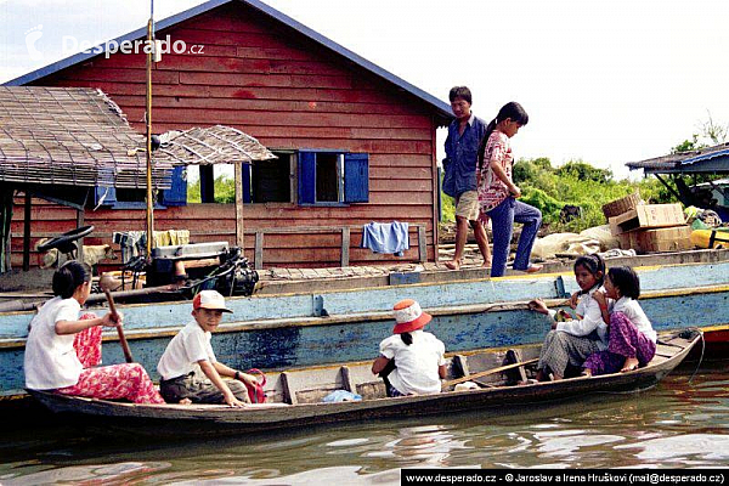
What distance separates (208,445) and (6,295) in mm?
2825

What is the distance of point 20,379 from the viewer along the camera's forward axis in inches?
306

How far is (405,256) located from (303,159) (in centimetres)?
244

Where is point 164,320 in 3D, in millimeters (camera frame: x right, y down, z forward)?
(-1773, 684, 8227)

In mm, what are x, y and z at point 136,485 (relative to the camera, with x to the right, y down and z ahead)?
(-1502, 1599, 6117)

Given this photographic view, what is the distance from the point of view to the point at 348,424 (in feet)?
24.7

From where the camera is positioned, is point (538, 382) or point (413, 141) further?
point (413, 141)

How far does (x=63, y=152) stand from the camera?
29.3ft

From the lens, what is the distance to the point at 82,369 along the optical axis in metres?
7.00

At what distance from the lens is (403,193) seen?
1580 centimetres

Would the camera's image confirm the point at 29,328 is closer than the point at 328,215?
Yes

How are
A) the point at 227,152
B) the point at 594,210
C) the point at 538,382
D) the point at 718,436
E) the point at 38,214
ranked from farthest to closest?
1. the point at 594,210
2. the point at 38,214
3. the point at 227,152
4. the point at 538,382
5. the point at 718,436

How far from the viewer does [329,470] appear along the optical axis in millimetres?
6352

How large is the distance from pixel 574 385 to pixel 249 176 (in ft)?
28.3

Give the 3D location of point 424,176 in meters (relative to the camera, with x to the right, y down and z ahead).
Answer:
(1.03, -1.13, 15.88)

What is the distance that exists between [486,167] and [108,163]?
384 cm

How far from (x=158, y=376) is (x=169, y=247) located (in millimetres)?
1262

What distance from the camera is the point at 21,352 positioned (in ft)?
25.3

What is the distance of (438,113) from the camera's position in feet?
52.1

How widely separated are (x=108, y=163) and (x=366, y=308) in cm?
286

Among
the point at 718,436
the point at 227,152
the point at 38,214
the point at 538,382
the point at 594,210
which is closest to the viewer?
the point at 718,436

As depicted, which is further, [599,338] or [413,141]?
[413,141]

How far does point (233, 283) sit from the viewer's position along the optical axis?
29.0 ft
